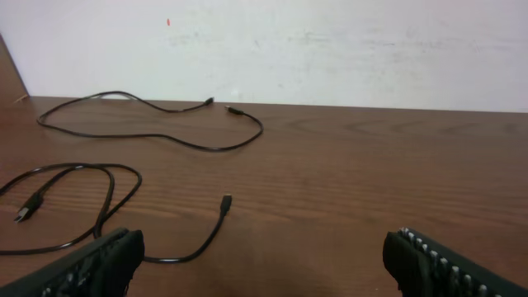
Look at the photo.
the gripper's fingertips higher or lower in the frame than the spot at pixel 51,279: higher
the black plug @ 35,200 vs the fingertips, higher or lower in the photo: higher
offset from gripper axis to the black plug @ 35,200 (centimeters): left 28.4 / down 13.0
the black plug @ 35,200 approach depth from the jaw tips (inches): 7.7
